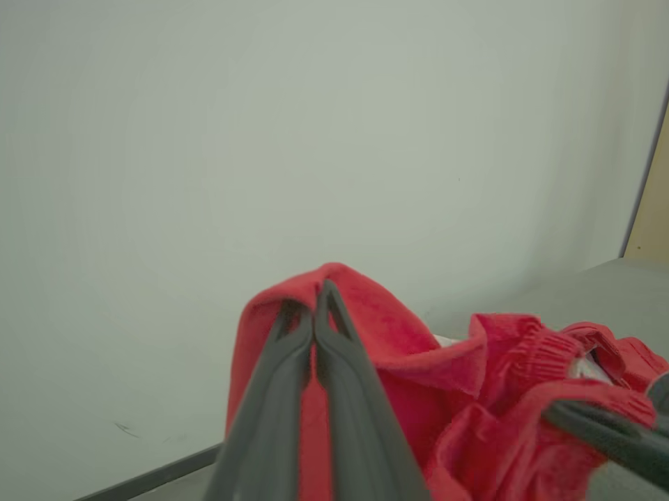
**From this vantage point, how far off is the spot at pixel (373, 193)? (Unit: centimeters)**
87.1

**Could you check which is nearer to the camera, the spot at pixel (173, 330) or the spot at pixel (136, 189)?**
spot at pixel (136, 189)

**how much further is the spot at pixel (166, 270) than the spot at pixel (11, 166) from the cam
(Unit: centimeters)**
16.6

